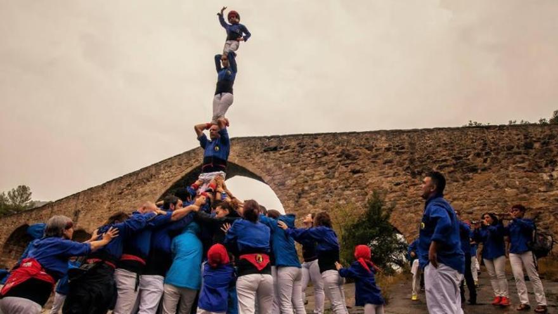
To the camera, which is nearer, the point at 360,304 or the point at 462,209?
the point at 360,304

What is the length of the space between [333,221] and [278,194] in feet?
7.28

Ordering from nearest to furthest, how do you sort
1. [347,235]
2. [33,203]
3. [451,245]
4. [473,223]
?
[451,245] < [473,223] < [347,235] < [33,203]

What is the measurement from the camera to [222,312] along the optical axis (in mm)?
3854

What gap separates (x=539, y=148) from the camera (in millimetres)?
11562

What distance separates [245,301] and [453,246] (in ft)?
6.71

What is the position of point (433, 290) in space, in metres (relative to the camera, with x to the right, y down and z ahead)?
(1.43, 1.23, 3.63)

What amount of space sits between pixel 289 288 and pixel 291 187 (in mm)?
8545

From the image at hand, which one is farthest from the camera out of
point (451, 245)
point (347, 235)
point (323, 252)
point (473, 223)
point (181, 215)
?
point (347, 235)

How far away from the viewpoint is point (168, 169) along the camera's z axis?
1582 cm

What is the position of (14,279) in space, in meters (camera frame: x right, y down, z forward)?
(-2.14, 0.99, 3.18)

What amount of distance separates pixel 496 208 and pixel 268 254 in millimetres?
9274

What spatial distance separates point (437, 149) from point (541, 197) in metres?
3.07

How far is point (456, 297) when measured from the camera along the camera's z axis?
3.64 m

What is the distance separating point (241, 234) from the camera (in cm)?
417

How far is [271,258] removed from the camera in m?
4.91

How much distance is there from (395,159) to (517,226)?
6.66 metres

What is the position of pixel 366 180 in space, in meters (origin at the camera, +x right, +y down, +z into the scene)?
(2.84, 0.76, 12.68)

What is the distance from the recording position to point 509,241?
634 centimetres

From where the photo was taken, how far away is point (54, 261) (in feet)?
11.0

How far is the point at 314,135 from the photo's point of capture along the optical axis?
1394 cm

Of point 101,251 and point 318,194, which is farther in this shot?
point 318,194

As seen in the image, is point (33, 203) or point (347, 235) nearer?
point (347, 235)
